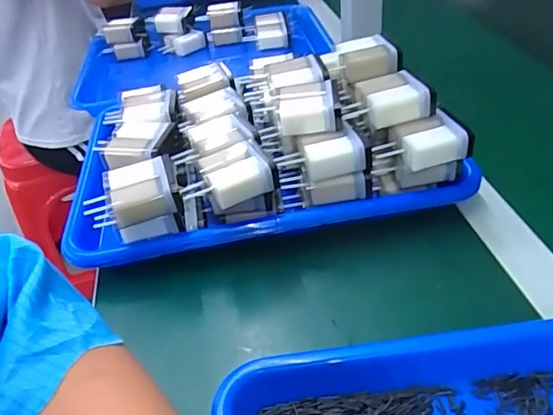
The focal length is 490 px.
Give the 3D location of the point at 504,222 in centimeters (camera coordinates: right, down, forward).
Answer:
(17.9, 1.2, 38.5)

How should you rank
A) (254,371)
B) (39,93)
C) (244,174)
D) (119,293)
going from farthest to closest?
(39,93)
(119,293)
(244,174)
(254,371)

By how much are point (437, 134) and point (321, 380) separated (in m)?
0.191

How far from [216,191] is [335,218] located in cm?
9.3

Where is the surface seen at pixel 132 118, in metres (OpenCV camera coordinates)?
(-0.125, -0.077, 0.426)

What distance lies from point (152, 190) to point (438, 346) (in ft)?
0.700

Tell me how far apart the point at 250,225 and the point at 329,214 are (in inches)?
2.36

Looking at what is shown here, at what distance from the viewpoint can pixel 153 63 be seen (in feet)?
2.371

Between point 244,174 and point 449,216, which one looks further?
point 449,216

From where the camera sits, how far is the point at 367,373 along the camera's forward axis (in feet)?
0.920

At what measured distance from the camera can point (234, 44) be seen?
2.325ft

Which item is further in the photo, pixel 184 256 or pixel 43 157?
pixel 43 157

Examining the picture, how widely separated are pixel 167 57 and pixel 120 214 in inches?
17.46

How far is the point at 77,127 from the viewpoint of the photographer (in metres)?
0.935

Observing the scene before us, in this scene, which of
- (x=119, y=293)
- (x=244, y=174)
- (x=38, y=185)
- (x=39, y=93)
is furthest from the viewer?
(x=38, y=185)

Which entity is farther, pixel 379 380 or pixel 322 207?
pixel 322 207

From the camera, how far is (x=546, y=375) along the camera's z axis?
11.10 inches

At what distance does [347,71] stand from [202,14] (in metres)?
0.372

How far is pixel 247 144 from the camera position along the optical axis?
0.371m

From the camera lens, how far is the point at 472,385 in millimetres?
284

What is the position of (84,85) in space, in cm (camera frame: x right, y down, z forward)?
(-27.0, -17.1, 68.6)

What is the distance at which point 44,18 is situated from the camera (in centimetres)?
85.4

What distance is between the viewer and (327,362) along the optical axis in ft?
0.920
